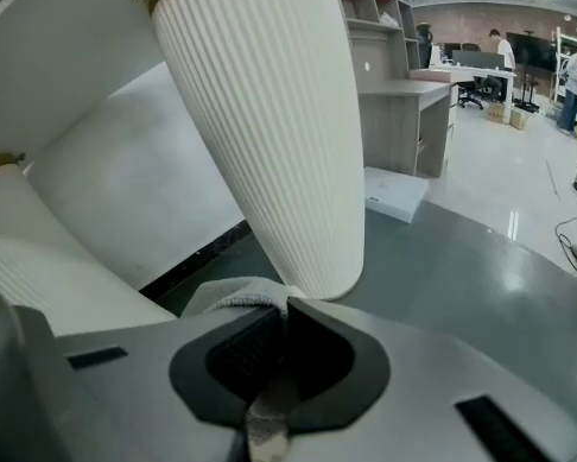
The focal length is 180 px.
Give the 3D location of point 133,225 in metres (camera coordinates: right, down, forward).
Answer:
(-0.583, -0.008, 0.551)

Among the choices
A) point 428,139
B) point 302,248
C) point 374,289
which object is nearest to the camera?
point 302,248

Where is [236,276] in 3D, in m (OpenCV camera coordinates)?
(-0.208, 0.185, 0.709)

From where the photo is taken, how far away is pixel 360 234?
0.395 meters

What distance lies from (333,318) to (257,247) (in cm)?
71.8

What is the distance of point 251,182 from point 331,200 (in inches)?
5.18

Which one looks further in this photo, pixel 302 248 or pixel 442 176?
pixel 442 176

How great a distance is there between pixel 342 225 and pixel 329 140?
16.4cm

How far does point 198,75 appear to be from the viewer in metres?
0.152

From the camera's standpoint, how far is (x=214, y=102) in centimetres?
17.7

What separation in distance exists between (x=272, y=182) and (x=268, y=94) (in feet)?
0.391

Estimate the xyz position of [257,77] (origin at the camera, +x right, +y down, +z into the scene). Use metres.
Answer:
(-0.034, -0.164, 0.151)

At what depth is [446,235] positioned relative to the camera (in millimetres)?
536

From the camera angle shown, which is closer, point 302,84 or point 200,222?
point 302,84

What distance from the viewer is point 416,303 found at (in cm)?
44.3

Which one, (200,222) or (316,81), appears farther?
(200,222)

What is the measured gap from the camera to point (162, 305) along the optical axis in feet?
2.274

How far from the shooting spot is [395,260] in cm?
55.1

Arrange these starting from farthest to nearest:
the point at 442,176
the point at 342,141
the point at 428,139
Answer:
the point at 442,176
the point at 428,139
the point at 342,141

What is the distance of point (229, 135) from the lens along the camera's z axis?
0.210m

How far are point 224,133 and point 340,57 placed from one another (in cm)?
18.0

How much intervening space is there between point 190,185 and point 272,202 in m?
0.488

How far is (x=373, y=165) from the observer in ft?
2.907
